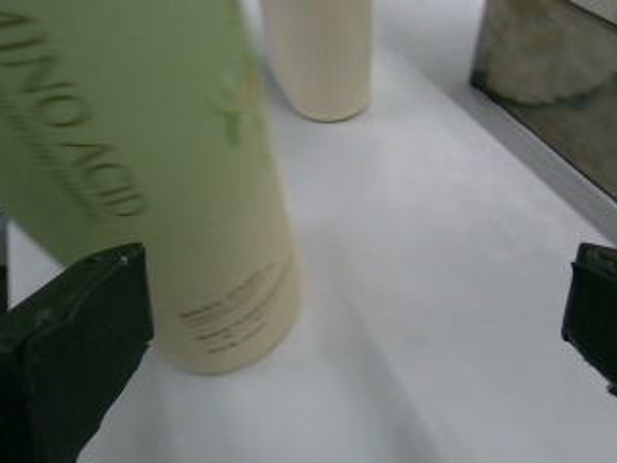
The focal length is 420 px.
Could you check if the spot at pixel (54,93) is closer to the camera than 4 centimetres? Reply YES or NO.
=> NO
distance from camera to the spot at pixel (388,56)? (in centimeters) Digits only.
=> 31.4
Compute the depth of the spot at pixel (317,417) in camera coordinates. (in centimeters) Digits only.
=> 16.9
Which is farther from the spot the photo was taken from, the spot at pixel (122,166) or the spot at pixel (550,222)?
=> spot at pixel (550,222)
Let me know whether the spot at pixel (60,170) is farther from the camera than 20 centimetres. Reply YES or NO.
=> NO
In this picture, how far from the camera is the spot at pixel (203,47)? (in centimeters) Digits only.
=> 9.2
